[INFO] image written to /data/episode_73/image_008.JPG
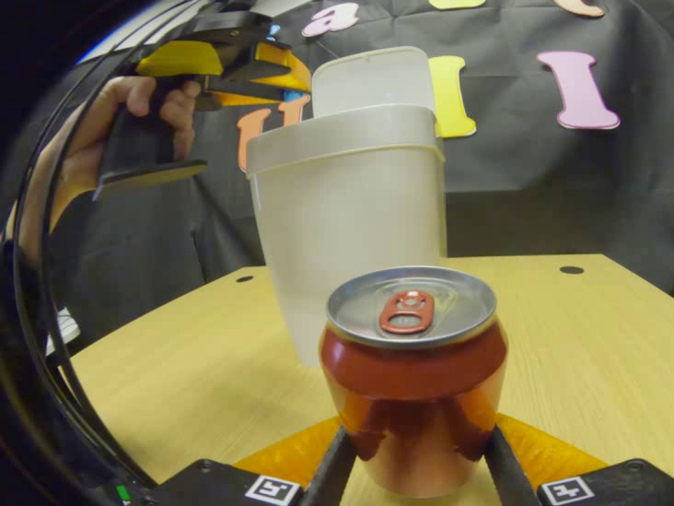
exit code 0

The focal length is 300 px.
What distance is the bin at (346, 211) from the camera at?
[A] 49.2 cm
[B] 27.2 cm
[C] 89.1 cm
[B]
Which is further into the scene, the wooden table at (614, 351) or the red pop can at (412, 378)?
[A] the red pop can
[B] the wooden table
[B]
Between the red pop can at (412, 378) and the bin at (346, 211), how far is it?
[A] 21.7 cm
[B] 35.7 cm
[A]
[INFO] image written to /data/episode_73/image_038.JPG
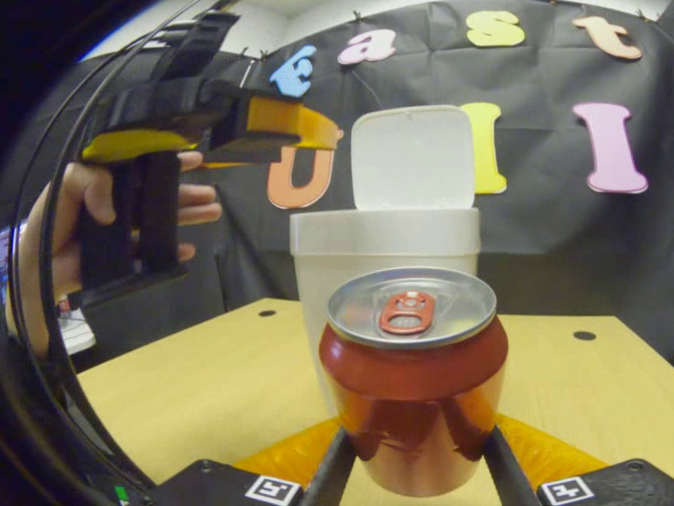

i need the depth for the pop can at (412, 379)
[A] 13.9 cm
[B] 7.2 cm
[B]
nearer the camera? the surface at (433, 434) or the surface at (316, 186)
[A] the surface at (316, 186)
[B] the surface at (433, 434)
[B]
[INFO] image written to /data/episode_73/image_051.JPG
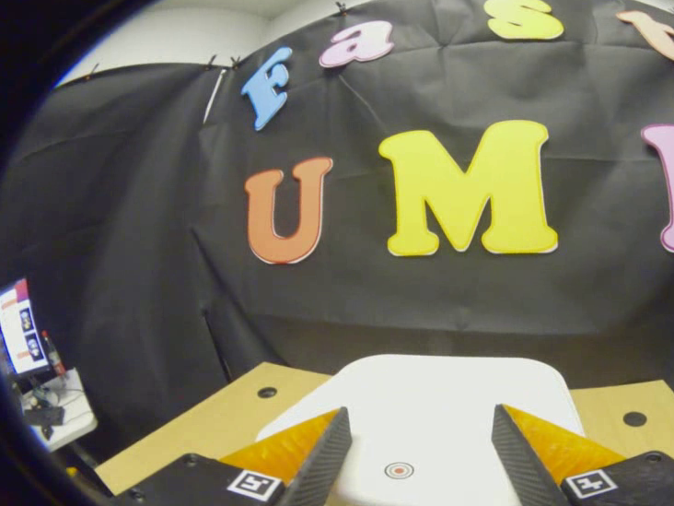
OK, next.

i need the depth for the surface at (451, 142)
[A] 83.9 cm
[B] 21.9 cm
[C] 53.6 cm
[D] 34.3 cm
[C]
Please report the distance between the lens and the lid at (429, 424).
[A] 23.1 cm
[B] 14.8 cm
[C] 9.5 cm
[B]
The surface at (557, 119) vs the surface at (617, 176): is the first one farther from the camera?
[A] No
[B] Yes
[B]
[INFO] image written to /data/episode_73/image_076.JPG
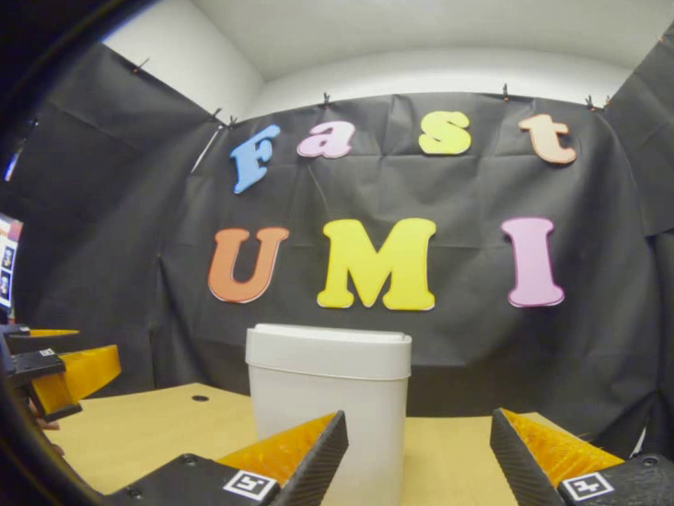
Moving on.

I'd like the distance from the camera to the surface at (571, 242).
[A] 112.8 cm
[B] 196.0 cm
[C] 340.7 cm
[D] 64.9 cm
[D]
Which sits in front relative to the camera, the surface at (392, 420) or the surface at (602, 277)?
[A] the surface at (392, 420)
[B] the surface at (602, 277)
[A]
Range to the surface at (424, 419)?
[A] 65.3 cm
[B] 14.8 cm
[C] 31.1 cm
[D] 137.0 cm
[A]
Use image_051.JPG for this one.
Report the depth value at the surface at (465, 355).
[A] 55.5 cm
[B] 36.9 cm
[A]
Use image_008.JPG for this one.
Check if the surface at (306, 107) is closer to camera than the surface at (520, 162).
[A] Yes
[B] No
[B]
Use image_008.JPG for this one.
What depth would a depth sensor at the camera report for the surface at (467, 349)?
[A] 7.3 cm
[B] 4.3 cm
[A]
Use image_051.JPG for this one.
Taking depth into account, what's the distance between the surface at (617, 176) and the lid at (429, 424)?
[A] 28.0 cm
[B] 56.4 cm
[B]
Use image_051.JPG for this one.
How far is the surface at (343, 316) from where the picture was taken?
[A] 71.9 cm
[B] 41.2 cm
[A]
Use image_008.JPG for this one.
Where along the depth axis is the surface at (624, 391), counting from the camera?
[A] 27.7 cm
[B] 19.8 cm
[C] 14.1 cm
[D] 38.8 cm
[C]
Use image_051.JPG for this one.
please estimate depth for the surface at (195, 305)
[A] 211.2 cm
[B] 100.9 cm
[B]
